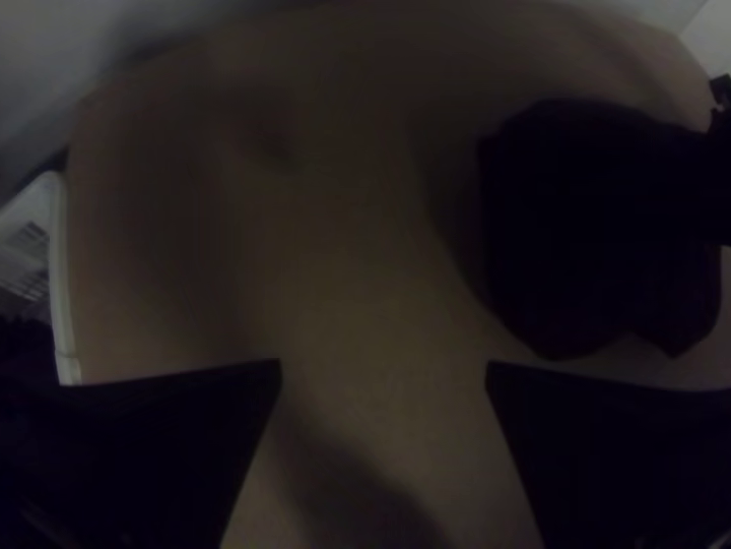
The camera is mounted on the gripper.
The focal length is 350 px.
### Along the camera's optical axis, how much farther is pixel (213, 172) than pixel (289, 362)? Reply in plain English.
Seen from the camera, pixel (213, 172) lies further off than pixel (289, 362) by about 3.9 centimeters.

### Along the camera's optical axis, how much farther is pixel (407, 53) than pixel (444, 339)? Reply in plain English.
Seen from the camera, pixel (407, 53) lies further off than pixel (444, 339) by about 7.7 centimeters.

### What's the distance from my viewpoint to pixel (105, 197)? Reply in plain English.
The distance from the camera to pixel (105, 197) is 27.5 centimeters.

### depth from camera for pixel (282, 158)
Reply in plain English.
The camera is separated from pixel (282, 158) by 28.7 centimeters.

